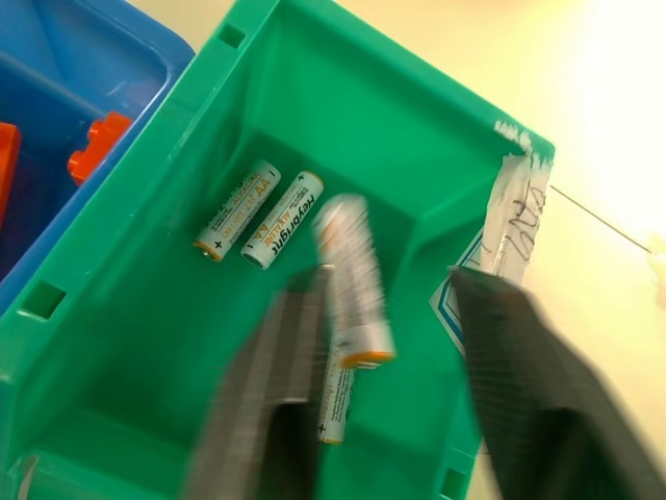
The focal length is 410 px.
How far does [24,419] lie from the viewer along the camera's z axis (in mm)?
97

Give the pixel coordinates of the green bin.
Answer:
(156, 314)

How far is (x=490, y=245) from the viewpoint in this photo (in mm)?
141

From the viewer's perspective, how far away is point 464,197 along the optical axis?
0.185 m

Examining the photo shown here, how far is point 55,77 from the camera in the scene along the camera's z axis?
0.164 meters

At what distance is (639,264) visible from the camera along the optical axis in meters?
0.295

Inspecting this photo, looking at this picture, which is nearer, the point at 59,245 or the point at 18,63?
the point at 59,245

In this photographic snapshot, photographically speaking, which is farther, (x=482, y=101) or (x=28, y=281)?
(x=482, y=101)

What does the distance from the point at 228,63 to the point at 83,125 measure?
0.091 metres

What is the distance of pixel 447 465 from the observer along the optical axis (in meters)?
0.110

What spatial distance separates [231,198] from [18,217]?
8.4 centimetres

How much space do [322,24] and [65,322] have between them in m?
0.114

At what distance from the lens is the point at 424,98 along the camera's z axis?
0.474 ft

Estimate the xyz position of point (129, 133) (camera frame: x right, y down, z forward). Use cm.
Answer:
(-5.9, -3.4, 12.0)

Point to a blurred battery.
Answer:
(354,281)

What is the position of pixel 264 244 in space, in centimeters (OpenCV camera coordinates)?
(-2.9, -0.2, 19.2)

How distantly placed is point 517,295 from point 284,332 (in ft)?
0.144

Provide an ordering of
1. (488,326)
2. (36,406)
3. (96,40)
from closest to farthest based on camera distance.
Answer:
(488,326) < (36,406) < (96,40)

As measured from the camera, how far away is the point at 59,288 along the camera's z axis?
0.093m
